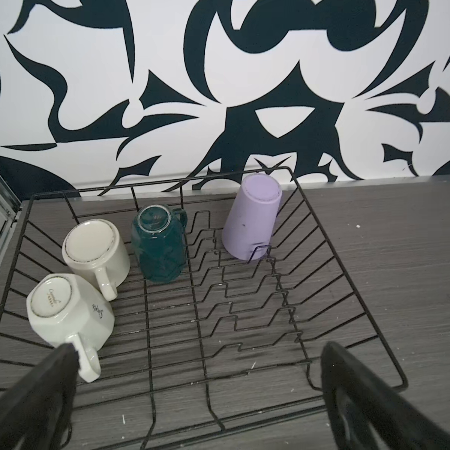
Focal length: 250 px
Q: Fingertips to the teal mug located at [159, 245]: how far?
A: 25.7 cm
Q: Need the left-right offset of the cream mug located at [96, 249] wrt the fingertips.
A: 13.8 cm left
Q: Can you tell me the distance from the gripper's fingers to the white mug located at [65, 312]?
A: 23.0 cm
Q: What lateral correction lines the TCP up with the lilac tumbler located at [254, 218]?
A: 9.2 cm right
Q: Along the approach vector, what's the offset from the TCP to the cream mug located at [96, 249]?
A: 23.3 cm
